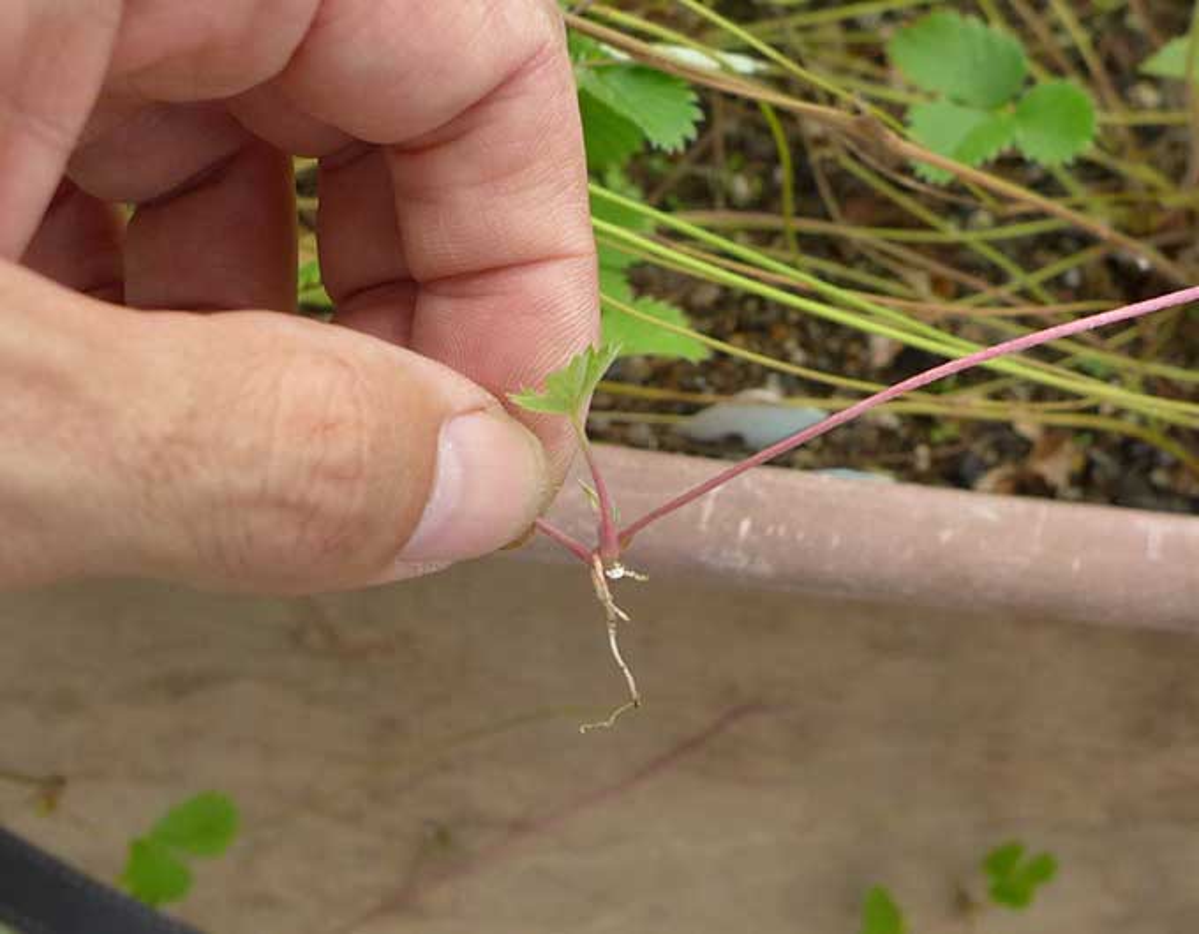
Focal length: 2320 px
**Question:** Between the spot at (1125, 707) and the green leaf seen at (960, 59), what's the distance? I need it in millimetres.
**Answer:** 89 millimeters

**Question:** Depth estimate for the green leaf seen at (960, 59), please. I need it in millimetres.
**Answer:** 308 millimeters

**Question:** Please give distance of the spot at (217, 134) from the spot at (235, 617). I need it in millimetres.
**Answer:** 62 millimeters

**Question:** Estimate depth: the spot at (217, 134). I need it in millimetres.
**Answer:** 274 millimeters

**Question:** How far does the camera sit from the spot at (235, 617)? I need it in millimetres.
**Answer:** 295 millimeters

**Question:** Estimate depth: the spot at (1125, 707). I need it in millimetres.
**Answer:** 283 millimeters

**Question:** Is the spot at (263, 621) more than 700 millimeters from where the picture was taken? Answer yes or no.
**Answer:** No

